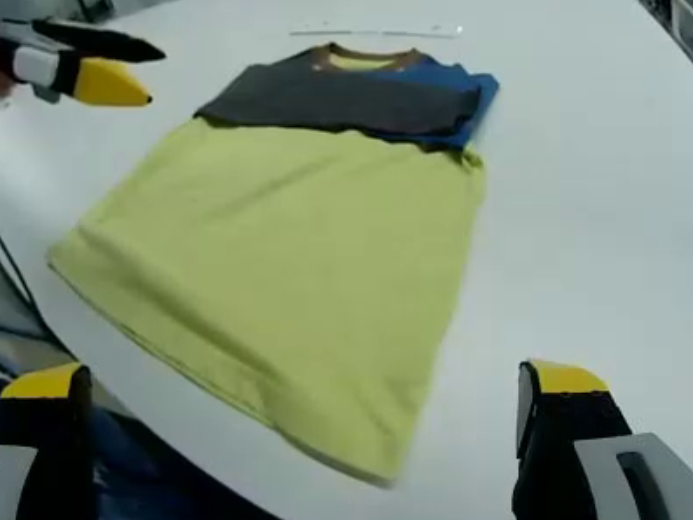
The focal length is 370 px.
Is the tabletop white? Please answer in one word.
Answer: Yes
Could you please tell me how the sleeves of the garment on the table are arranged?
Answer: Folded inward
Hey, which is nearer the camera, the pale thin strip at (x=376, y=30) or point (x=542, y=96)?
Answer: point (x=542, y=96)
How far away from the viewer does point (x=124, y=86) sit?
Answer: roughly 16.5 cm
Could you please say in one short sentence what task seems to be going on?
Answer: A shirt is being folded on a table.
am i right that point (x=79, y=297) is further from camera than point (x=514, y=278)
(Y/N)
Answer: Y
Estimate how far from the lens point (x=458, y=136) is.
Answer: roughly 29.2 cm
